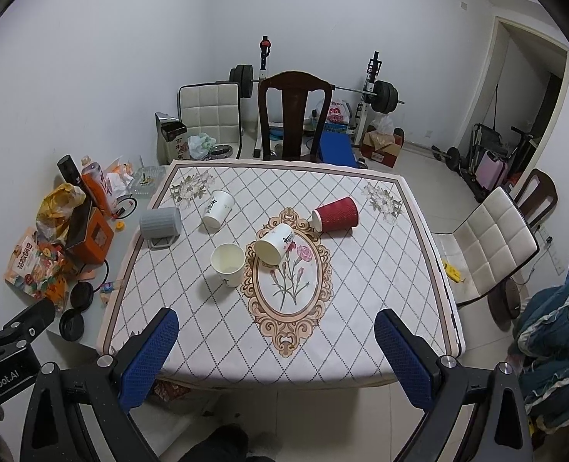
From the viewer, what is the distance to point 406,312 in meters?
0.507

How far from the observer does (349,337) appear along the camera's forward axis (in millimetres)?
465

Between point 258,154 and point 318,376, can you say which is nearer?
point 318,376

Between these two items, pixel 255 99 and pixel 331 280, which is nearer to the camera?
pixel 331 280

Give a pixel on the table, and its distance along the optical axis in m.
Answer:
[424, 250], 0.633 m

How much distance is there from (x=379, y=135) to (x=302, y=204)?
5.952ft

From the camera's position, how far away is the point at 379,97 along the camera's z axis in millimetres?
1785

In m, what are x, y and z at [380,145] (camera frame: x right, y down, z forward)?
(0.928, -0.834, 2.059)

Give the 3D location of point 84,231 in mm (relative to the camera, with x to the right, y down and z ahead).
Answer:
(-498, -8, 440)

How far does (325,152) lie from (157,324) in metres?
1.858

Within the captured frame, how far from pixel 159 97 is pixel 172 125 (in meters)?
0.193

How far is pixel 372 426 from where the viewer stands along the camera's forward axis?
0.817 meters

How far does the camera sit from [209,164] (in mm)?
814

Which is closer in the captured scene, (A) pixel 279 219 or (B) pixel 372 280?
(B) pixel 372 280

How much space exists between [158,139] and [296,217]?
97.9 cm

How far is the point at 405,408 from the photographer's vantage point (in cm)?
86.8

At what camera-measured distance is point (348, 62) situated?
6.055 feet

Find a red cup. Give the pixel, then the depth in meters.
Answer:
(335,215), 0.604 meters

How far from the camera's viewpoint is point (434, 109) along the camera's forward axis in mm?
2117

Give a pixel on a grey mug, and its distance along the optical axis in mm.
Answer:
(161, 221), 542 mm

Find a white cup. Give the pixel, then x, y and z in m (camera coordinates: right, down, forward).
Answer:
(275, 244), at (-0.021, 0.029, 0.526)
